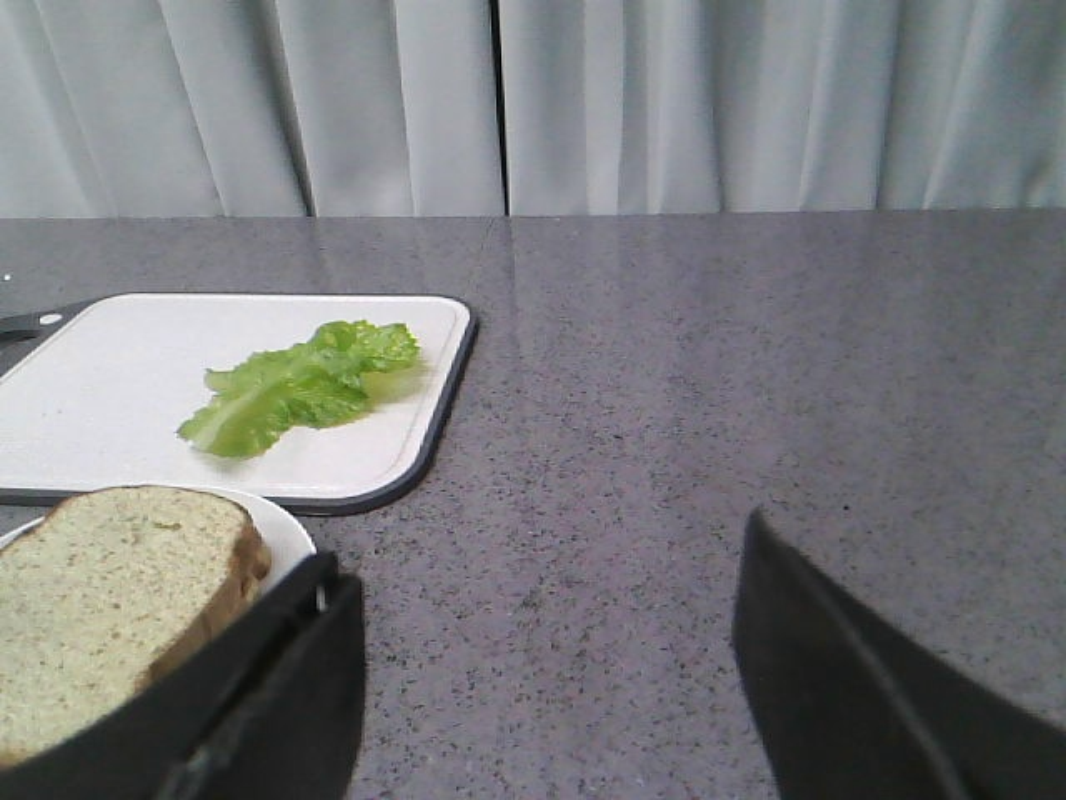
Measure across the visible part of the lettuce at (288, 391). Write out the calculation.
Real span ~ 14.9 cm
Edge pixels: (180, 435), (415, 342)
Apparent span = sqrt((415 - 180)**2 + (435 - 342)**2) = 253 px
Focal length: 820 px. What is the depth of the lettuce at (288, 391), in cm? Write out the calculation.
Depth = focal length * real span / apparent span = 820 * 14.9 / 253 = 48.3 cm
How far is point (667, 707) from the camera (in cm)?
32.1
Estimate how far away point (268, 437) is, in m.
0.477
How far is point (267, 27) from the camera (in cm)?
73.1
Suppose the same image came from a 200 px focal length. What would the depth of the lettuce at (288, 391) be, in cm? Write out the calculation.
Depth = focal length * real span / apparent span = 200 * 14.9 / 253 = 11.8 cm
